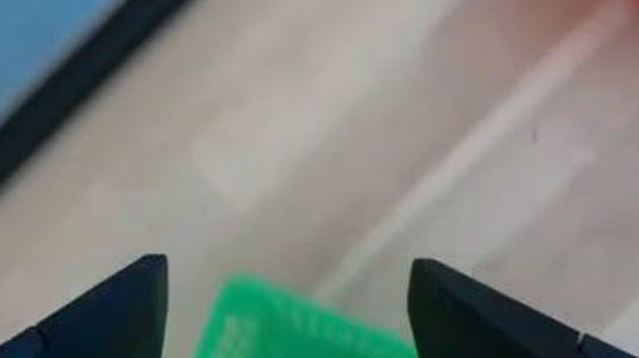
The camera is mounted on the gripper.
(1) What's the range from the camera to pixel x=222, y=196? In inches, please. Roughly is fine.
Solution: Somewhere near 11 inches.
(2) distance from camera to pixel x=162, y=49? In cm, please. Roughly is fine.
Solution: Estimated at 29 centimeters.
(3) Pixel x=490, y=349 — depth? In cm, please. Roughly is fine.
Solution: The camera is 8 centimeters from pixel x=490, y=349.
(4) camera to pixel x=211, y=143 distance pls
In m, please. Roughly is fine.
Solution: The camera is 0.28 meters from pixel x=211, y=143.
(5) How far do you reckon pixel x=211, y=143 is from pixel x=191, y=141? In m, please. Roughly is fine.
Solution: Straight line: 0.01 meters.
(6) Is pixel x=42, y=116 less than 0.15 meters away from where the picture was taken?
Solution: No.
